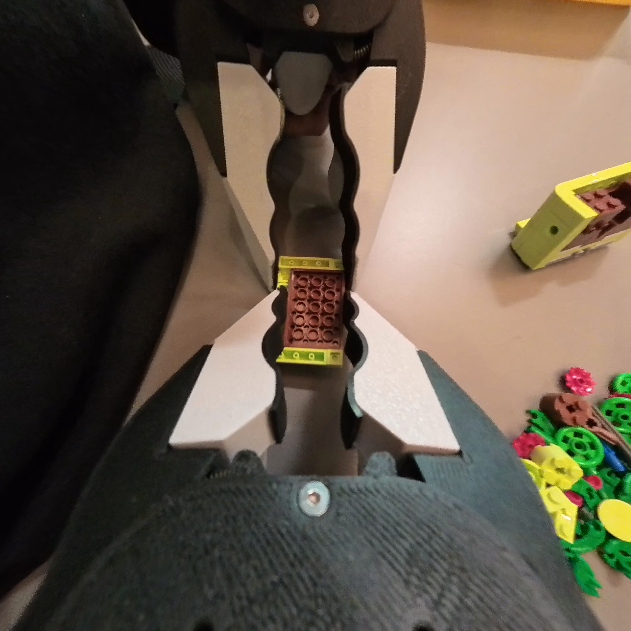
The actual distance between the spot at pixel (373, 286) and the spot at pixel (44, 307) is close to 15.9 cm.
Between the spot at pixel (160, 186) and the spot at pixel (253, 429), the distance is 15.0 cm.
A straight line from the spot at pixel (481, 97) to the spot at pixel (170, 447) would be 30.7 cm long.
